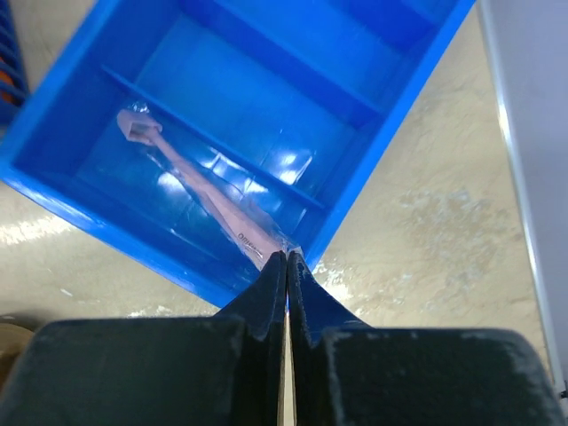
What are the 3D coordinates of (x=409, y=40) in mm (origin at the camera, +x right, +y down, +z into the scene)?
(98, -147, 285)

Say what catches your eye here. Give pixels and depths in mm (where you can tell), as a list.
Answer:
- blue bin (80, 222): 207 mm
- wrapped toothbrush (200, 191)

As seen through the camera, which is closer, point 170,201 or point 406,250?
point 170,201

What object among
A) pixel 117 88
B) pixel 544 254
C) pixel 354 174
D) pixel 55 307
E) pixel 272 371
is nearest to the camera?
pixel 272 371

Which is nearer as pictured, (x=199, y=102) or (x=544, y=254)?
(x=199, y=102)

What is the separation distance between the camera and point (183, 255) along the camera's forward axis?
0.800 ft

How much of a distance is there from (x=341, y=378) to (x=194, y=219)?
27.5 cm

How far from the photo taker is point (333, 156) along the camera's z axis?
1.013 ft

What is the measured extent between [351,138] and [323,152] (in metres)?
0.027

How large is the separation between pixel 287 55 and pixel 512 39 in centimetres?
25.0

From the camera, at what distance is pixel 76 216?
0.679 feet

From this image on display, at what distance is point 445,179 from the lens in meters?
0.331

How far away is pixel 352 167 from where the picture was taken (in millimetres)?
245

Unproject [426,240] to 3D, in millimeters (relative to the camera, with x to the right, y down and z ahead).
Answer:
(128, 21, 330)

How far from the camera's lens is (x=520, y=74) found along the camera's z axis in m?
0.346

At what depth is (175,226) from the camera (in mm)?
290

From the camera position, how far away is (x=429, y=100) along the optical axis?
32.7cm

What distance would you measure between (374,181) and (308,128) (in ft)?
0.254
